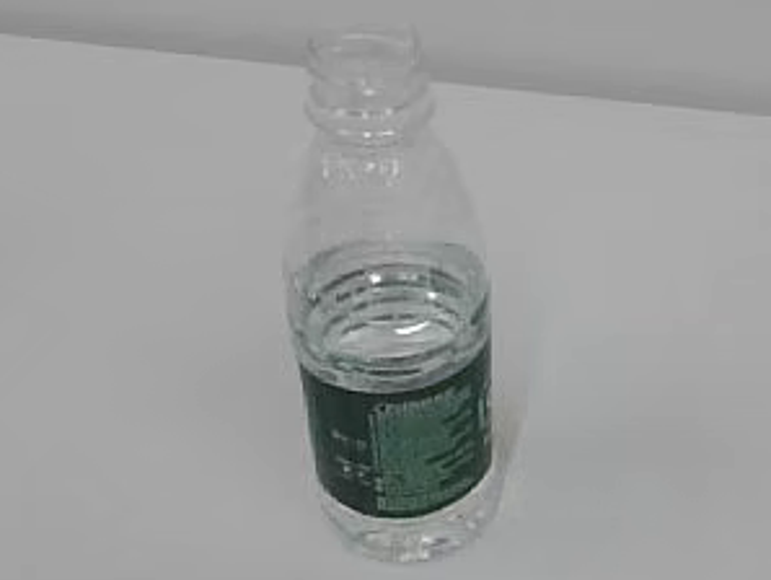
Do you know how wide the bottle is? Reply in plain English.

From the image, the width of the bottle is estimated at 0.057 m.

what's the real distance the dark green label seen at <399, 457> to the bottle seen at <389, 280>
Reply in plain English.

The bottle seen at <389, 280> lies at a distance from the dark green label seen at <399, 457> of about 0.057 m.

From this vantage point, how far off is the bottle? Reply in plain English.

The distance between the lens and the bottle is 0.354 m.

